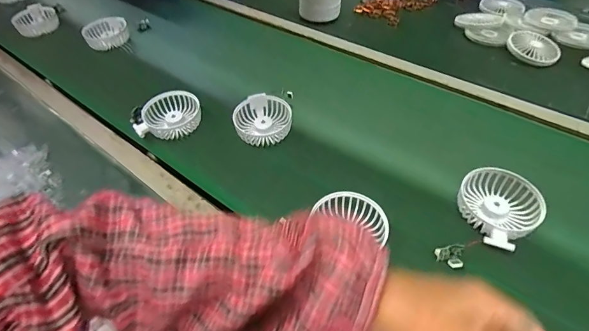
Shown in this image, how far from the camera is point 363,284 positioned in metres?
0.219

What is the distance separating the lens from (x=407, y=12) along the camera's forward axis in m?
0.757

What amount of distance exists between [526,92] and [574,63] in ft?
0.428

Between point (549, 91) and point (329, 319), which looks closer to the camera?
point (329, 319)

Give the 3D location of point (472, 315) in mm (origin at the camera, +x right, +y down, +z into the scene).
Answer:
(108, 91, 226)

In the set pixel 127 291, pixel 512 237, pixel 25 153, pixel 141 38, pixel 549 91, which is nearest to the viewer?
pixel 127 291

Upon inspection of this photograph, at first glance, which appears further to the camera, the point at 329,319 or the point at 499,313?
the point at 499,313

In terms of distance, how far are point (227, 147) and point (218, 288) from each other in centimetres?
41.6

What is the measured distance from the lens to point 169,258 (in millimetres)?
222

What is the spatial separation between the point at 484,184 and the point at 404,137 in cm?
18.3

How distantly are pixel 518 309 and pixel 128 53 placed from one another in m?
0.755

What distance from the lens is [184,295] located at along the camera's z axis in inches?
8.85

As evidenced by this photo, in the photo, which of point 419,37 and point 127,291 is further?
point 419,37

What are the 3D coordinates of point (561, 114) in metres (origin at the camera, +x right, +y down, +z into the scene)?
(0.401, -0.078, 0.550)

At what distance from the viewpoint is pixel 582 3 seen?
1917 mm

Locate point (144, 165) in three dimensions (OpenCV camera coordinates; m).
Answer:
(-0.220, 0.000, 0.513)

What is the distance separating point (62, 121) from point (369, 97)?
50.9 centimetres

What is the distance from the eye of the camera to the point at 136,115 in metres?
0.553

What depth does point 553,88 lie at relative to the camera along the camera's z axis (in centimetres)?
58.6

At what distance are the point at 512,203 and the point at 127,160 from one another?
535 millimetres

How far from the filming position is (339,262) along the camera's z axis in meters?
0.205

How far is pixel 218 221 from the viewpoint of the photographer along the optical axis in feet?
0.789

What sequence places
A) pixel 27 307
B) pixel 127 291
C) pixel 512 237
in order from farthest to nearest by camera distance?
pixel 512 237 > pixel 127 291 > pixel 27 307
